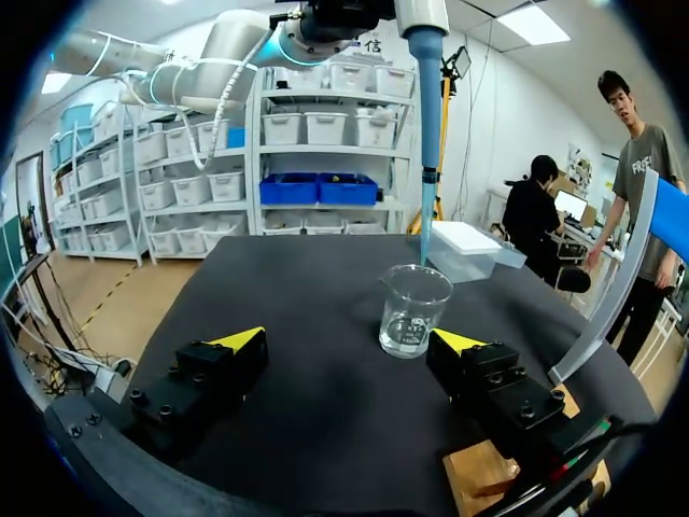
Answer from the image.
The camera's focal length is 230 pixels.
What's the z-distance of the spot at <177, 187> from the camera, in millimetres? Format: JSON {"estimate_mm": 1404}
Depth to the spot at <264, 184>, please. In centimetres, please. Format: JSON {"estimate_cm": 148.1}
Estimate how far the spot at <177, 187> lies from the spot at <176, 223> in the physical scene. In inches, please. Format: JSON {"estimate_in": 18.0}
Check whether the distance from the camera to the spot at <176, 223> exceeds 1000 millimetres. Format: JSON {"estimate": true}
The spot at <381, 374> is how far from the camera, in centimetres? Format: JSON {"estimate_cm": 19.8}
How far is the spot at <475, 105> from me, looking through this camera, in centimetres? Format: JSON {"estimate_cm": 182.8}
